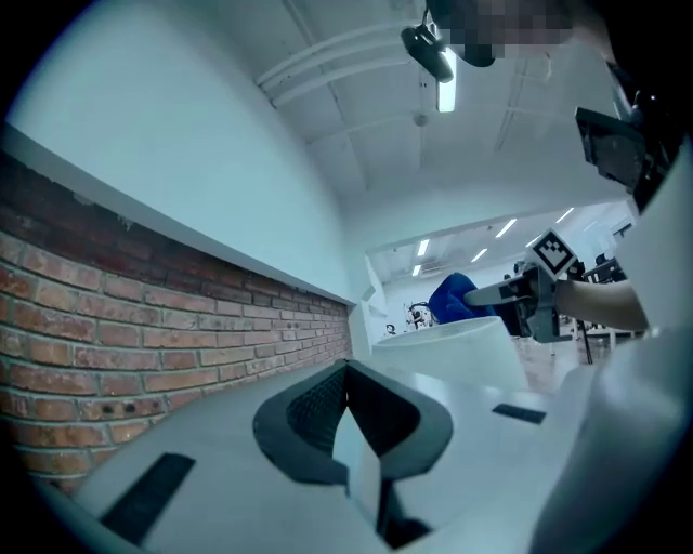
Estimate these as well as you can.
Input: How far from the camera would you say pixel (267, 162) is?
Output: 2.5 ft
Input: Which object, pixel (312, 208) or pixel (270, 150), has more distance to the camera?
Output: pixel (312, 208)
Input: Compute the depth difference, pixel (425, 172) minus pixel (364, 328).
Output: 1.0 ft
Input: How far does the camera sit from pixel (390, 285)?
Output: 18.8 ft
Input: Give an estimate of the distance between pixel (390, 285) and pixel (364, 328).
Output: 13.3 ft
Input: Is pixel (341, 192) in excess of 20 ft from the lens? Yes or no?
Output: no
